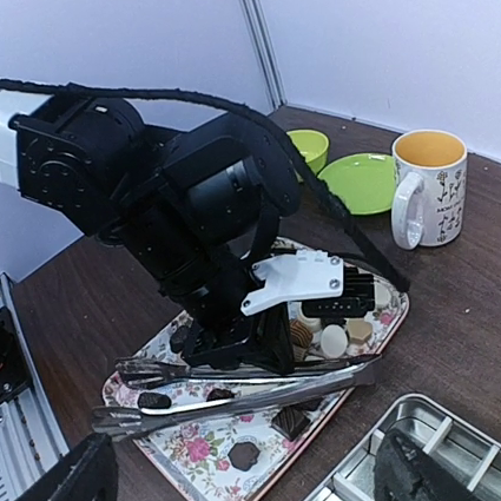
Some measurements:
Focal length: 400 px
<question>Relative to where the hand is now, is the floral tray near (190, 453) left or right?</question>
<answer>left</answer>
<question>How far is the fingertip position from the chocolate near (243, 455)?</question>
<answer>0.258 m</answer>
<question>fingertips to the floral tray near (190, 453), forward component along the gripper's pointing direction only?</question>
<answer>0.171 m</answer>
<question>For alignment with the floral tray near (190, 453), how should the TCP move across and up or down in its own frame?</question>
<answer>left 0.047 m, down 0.235 m</answer>
